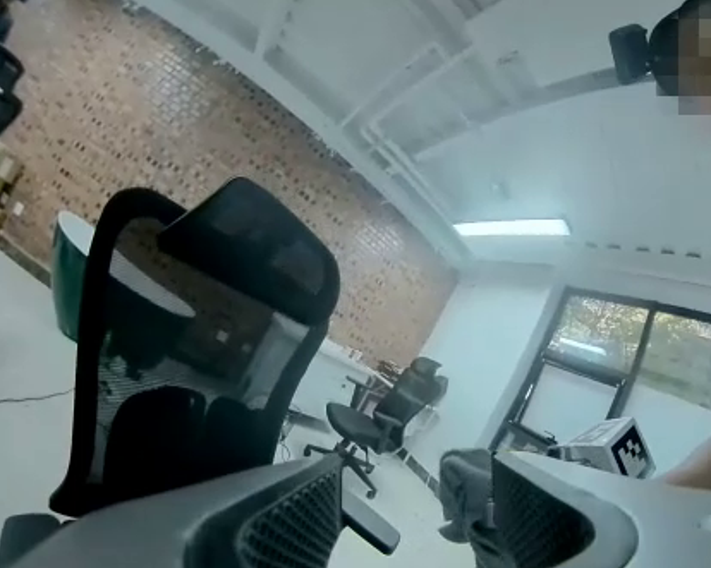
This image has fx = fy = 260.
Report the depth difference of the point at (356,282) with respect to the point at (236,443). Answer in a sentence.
The point at (356,282) is 2.50 meters farther back.
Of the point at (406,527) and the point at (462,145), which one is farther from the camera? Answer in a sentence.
That would be the point at (462,145).
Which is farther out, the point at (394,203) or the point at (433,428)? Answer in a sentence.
That would be the point at (394,203).
